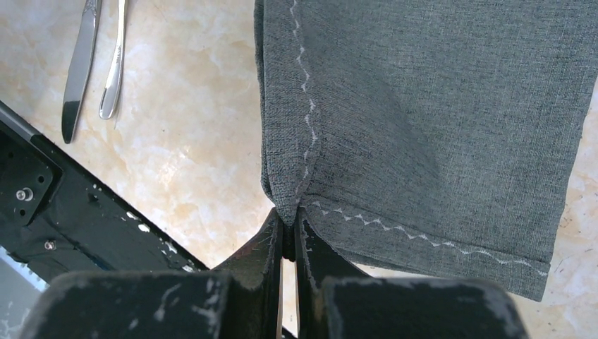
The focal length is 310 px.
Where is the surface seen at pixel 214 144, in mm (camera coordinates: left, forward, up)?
(74, 269, 24)

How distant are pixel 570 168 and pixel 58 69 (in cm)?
44.1

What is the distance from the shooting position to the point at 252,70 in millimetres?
258

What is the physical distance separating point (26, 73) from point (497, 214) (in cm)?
43.5

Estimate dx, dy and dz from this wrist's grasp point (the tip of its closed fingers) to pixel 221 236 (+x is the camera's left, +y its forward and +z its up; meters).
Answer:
(0.066, 0.126, -0.038)

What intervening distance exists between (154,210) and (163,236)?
25 millimetres

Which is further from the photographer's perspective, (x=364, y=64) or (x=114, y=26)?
(x=114, y=26)

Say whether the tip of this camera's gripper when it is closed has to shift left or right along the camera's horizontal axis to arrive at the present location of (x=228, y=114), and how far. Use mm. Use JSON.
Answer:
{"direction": "left", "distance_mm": 58}

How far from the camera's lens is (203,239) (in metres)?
0.28

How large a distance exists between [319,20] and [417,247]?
0.18 meters

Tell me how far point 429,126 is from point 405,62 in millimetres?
50

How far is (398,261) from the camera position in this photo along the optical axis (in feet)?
0.68

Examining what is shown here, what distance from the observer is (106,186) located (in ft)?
0.95

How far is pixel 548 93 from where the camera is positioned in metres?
0.21

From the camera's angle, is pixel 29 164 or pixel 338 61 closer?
pixel 338 61

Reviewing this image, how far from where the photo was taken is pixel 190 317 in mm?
30

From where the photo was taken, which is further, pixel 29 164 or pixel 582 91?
pixel 29 164

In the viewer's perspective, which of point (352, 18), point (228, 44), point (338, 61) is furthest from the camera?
point (228, 44)

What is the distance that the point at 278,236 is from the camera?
0.11 metres

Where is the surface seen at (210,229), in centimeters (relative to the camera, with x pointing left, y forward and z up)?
(8.0, 27.6, -5.2)

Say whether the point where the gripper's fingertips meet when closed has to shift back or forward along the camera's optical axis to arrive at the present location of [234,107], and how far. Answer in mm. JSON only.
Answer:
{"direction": "forward", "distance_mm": 114}

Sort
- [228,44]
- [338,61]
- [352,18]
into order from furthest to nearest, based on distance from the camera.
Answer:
[228,44], [352,18], [338,61]

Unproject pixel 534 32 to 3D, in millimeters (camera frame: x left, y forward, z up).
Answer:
(-165, 211, 97)

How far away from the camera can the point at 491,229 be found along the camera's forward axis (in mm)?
217

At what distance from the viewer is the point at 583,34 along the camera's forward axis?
0.21 m

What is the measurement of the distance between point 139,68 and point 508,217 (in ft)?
1.07

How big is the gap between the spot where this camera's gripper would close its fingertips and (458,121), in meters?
0.15
